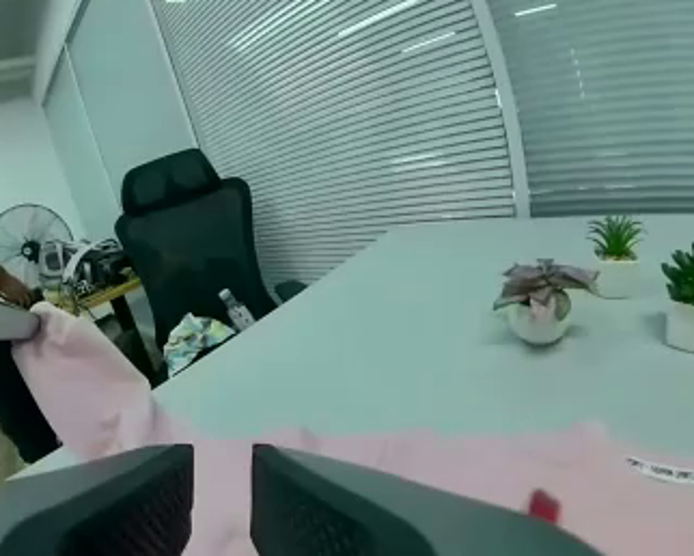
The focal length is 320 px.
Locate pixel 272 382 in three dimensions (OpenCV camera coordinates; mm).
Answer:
(-76, 115, 340)

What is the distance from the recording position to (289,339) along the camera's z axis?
0.427m

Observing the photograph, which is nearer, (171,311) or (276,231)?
(171,311)

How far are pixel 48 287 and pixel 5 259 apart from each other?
1352mm

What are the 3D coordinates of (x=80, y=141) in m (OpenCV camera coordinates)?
(-1.887, -1.089, 1.776)

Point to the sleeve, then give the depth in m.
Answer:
(89, 376), 0.220 m

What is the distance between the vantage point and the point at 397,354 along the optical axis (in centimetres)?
35.8

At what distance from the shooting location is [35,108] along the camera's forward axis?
1941 millimetres

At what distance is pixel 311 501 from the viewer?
0.252ft

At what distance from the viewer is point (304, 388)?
323 mm

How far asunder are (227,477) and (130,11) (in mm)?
1862

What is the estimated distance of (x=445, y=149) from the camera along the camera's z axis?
2.678 feet

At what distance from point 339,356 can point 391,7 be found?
831 millimetres

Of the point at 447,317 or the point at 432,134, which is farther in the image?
the point at 432,134

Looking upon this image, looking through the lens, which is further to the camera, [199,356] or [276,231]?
[276,231]

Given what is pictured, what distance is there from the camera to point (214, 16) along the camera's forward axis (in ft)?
2.988

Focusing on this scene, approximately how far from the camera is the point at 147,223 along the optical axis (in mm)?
986

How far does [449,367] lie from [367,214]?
722 mm
